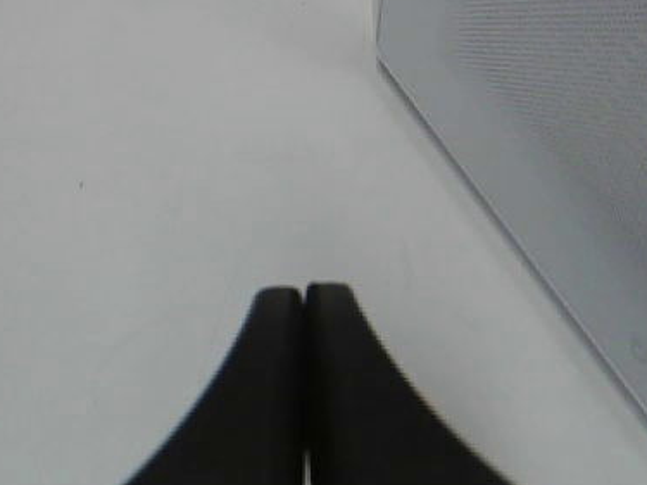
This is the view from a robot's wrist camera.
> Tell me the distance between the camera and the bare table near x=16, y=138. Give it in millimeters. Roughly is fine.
Around 403 millimetres
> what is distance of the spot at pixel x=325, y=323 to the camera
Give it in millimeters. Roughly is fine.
Around 107 millimetres
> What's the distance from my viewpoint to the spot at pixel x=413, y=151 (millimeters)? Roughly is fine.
Around 397 millimetres
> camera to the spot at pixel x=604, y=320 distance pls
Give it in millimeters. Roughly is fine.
Around 327 millimetres
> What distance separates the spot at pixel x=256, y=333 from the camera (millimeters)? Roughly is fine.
Around 104 millimetres
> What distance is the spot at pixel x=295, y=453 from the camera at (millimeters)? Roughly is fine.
Around 87 millimetres
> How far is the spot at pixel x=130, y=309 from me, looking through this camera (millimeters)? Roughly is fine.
Around 359 millimetres
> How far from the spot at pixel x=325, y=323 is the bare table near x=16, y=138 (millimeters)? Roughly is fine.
Around 336 millimetres
